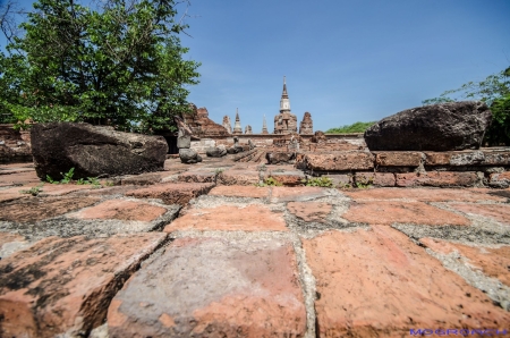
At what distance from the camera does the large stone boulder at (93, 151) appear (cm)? ~82.4cm
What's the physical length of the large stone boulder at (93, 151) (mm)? ~420mm
